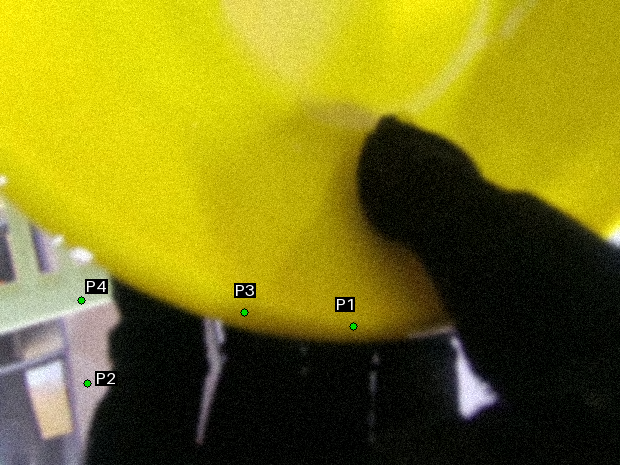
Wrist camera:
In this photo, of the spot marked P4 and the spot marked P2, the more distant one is the spot marked P2.
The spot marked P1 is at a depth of 7.9 cm.
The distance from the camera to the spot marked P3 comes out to 7.7 cm.
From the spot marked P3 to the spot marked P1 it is 2.4 cm.
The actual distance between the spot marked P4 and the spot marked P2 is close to 37.6 cm.
